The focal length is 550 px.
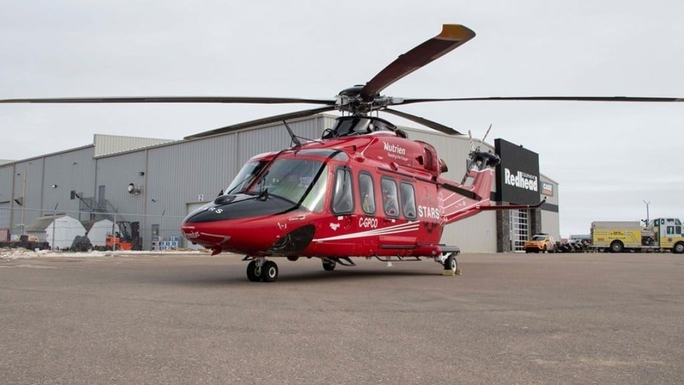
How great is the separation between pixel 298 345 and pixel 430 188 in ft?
30.4

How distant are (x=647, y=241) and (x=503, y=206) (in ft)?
111

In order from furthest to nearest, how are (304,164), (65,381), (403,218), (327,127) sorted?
1. (327,127)
2. (403,218)
3. (304,164)
4. (65,381)

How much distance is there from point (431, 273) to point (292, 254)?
467 centimetres

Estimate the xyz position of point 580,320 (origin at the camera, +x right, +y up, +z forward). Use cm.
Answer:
(250, -134, 576)

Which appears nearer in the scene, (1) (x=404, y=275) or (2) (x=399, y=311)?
(2) (x=399, y=311)

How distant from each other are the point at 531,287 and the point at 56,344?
751 cm

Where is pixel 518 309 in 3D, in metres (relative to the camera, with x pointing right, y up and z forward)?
(2.10, -1.39, 6.55)

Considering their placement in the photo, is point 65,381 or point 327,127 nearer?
point 65,381

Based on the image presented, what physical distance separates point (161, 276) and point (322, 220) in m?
3.53

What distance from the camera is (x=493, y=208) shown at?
1587 cm

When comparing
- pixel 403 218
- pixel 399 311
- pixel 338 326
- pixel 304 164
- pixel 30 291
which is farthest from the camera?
pixel 403 218

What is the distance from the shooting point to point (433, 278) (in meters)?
11.3

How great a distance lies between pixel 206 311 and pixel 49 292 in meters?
2.96

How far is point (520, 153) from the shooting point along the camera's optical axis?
4262 cm

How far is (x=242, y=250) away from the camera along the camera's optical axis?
339 inches

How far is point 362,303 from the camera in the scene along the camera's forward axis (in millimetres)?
6906

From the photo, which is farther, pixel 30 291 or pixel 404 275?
pixel 404 275

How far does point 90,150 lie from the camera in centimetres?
4122

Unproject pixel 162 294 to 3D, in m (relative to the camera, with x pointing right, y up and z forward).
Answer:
(-2.39, -1.36, 7.32)

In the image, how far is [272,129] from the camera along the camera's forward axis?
1150 inches

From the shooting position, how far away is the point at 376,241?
1090 cm

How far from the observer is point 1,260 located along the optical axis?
53.3 ft
